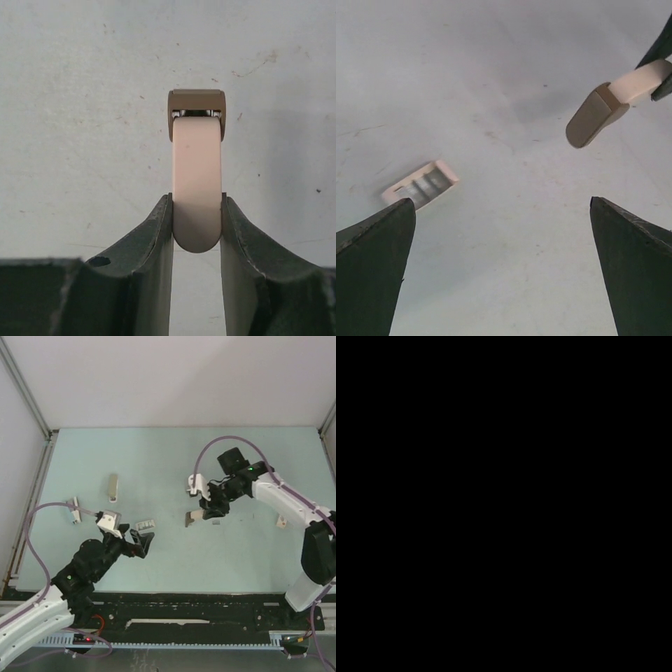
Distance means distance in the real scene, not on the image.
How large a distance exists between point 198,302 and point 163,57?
0.727 ft

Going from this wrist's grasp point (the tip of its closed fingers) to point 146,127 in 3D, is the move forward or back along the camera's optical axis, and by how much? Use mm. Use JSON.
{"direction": "forward", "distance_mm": 113}

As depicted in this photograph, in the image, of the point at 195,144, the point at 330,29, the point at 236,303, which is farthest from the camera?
the point at 330,29

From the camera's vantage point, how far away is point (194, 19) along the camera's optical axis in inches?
9.71

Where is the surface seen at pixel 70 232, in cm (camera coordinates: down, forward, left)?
(5.8, 28.1, 8.6)

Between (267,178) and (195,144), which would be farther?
(267,178)

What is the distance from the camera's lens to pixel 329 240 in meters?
0.261

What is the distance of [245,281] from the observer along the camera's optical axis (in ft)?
0.216

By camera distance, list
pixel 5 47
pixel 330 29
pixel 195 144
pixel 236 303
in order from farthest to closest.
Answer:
pixel 5 47
pixel 330 29
pixel 195 144
pixel 236 303

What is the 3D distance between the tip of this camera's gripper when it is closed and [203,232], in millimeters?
23

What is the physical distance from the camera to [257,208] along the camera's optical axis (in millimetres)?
263

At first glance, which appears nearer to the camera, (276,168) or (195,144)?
(195,144)

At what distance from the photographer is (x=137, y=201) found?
0.271m

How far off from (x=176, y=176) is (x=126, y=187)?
144 mm

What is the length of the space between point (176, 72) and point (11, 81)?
13.9 centimetres

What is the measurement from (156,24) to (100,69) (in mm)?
59

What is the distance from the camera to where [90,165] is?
0.271 metres

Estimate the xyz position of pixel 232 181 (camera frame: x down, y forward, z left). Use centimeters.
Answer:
(1.2, 26.2, -5.7)

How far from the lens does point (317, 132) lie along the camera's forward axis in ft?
0.819

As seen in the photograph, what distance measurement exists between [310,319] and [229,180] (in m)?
0.228

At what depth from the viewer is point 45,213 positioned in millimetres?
280

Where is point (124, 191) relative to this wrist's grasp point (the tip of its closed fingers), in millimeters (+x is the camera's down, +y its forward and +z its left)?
(4, 122, 52)

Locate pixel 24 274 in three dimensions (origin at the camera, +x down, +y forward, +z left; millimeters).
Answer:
(12, 35, 16)

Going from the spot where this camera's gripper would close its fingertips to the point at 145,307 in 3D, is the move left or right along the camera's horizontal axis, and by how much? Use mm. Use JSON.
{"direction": "left", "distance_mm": 20}

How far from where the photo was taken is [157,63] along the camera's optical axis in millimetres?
254

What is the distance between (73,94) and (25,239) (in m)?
0.137

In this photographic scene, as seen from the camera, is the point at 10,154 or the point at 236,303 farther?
the point at 10,154
